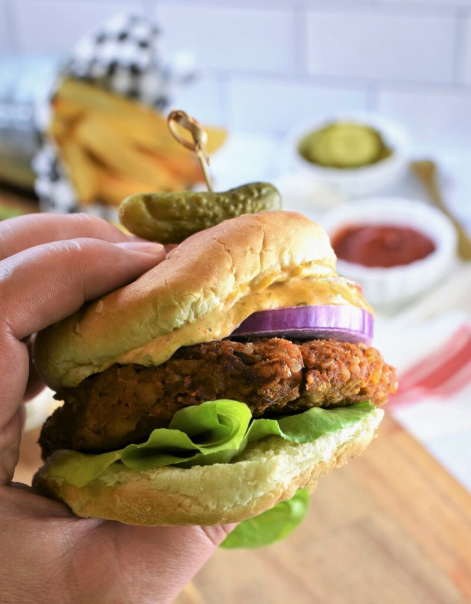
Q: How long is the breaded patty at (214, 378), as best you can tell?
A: 10.3 cm.
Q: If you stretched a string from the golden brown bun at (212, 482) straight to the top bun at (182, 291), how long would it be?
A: Around 5.5 cm, point to point.
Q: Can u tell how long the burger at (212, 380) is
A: Approximately 11.1 cm.
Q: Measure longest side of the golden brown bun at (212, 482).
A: About 9.6 cm, I think.
